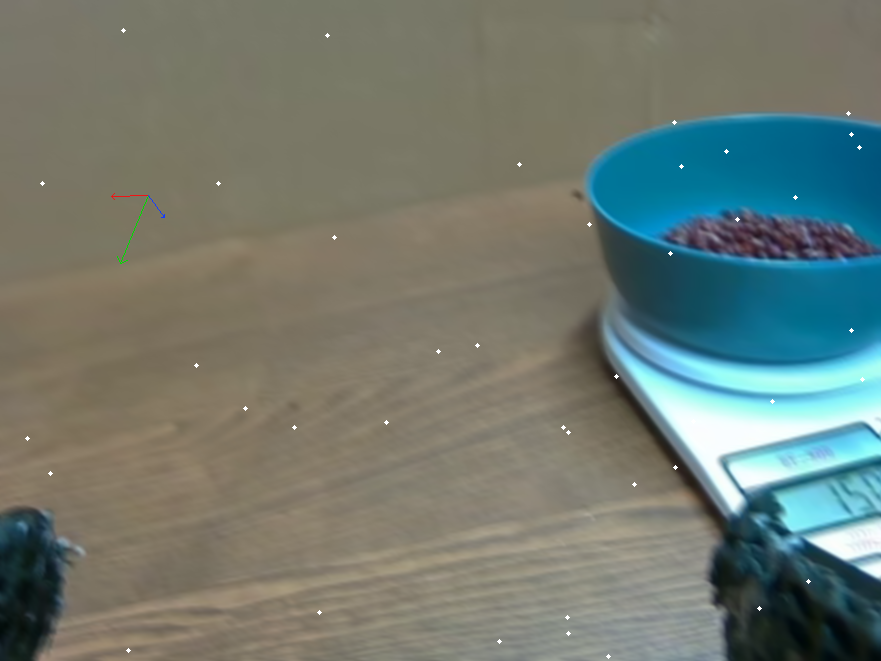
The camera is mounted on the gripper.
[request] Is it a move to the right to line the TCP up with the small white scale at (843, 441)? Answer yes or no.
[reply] yes
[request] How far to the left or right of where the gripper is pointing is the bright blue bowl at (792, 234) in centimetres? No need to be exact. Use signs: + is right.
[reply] 21
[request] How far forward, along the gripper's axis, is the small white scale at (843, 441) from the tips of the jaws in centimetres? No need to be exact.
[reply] 16
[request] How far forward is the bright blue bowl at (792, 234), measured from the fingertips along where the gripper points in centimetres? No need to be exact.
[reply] 27
